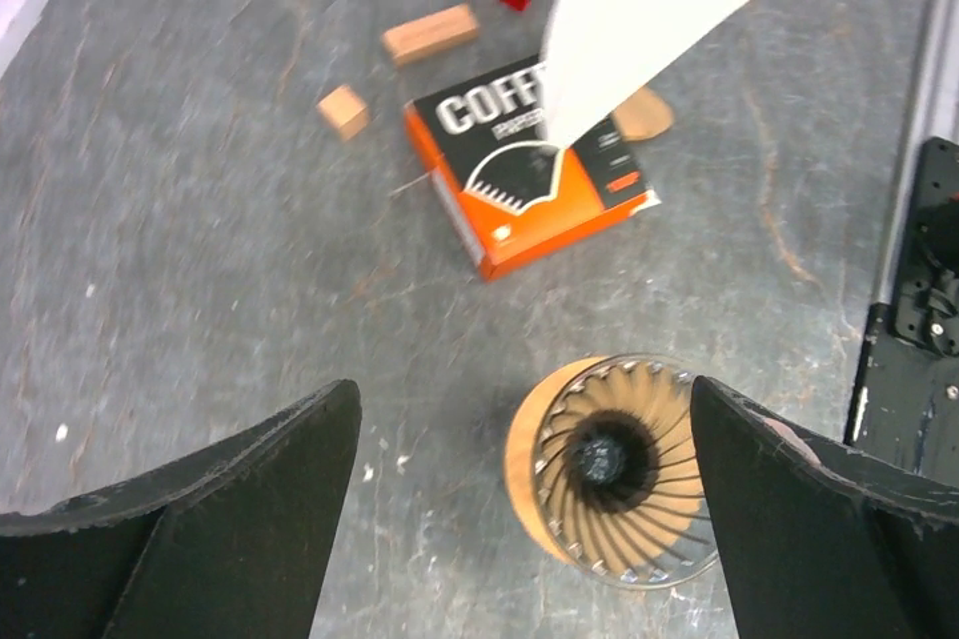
Q: For alignment with the tan block at (342, 107), what lateral step should the arm take? Give it in cm.
A: Left by 13.5 cm.
Q: How far sideways must you move the gripper to be aligned with the filter at (601, 458)? Give it in cm.
A: Right by 4.5 cm.
Q: Is the paper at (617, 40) at a distance of less than 20 cm from the tips of the gripper fingers?
A: Yes.
Q: By how much should the gripper move forward to bring its tips level with the filter at (601, 458)? Give it in cm.
A: Around 7.3 cm.
